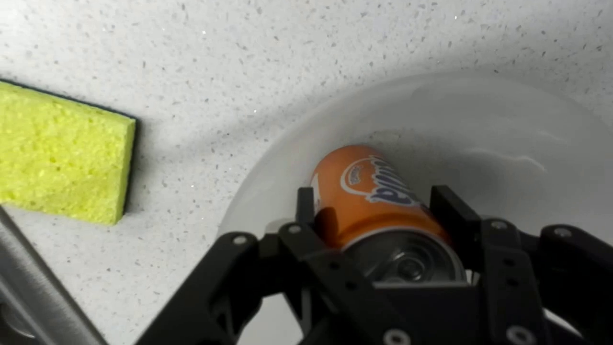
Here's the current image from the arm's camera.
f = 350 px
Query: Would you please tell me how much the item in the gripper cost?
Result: I'm sorry, but its price can't be told from the photo.
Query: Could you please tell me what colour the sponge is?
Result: The sponge is mainly yellow, with a dark edge.
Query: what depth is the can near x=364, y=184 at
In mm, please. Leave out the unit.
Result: 153
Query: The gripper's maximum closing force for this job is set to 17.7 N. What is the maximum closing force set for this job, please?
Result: It is 17.7 N.
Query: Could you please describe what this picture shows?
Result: A black gripper is around an orange drink can over a white, rounded dish on a speckled pale surface, with a yellow sponge to the left.
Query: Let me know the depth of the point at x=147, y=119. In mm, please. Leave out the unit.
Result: 212
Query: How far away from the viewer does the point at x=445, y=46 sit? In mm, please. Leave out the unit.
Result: 204
